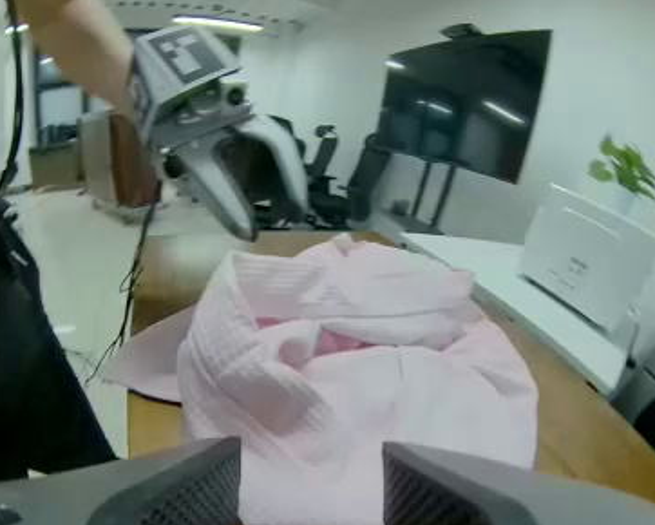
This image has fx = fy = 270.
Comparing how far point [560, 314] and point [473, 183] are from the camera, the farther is point [473, 183].
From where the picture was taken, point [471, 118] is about 4.2ft away.
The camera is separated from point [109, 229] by 7.5ft.
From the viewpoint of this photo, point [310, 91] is 11.8ft away.
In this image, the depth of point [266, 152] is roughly 0.8ft.
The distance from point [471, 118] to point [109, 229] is 10.0ft.
